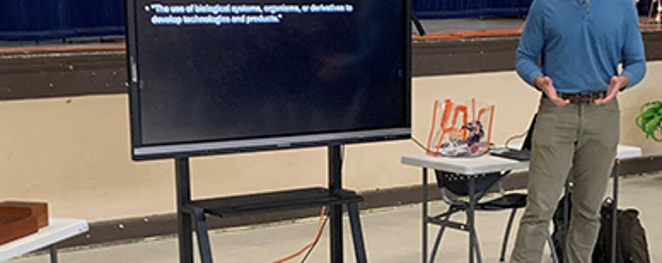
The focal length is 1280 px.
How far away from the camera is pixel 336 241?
519 centimetres

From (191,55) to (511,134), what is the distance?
378 centimetres

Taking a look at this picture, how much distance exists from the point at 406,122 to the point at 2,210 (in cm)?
171

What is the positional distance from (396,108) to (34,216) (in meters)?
1.60

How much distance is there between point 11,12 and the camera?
21.4 ft

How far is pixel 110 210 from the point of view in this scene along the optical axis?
6.60m

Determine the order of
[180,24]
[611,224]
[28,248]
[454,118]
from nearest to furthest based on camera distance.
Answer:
[28,248]
[180,24]
[611,224]
[454,118]

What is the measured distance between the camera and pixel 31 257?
632 cm

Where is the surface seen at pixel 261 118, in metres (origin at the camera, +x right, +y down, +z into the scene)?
(-0.25, -0.05, 4.75)

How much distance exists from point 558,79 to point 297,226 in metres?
2.54

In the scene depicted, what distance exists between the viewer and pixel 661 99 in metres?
8.62

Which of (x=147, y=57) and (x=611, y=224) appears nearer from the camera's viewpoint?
(x=147, y=57)

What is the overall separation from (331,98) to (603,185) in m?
1.09

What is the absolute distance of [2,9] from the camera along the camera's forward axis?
6.50m

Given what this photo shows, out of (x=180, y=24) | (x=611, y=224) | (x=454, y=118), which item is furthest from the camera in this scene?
(x=454, y=118)

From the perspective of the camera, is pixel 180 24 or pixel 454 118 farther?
pixel 454 118

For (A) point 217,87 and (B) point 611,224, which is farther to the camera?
(B) point 611,224

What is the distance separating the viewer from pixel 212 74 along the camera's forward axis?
4.62 metres

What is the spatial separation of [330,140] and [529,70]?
80cm

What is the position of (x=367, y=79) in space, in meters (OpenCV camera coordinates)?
(0.14, -0.20, 4.95)

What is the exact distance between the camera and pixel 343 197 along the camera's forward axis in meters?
4.93

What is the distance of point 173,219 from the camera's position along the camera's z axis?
22.2 ft

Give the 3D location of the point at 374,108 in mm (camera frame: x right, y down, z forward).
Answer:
(171, -90, 4991)
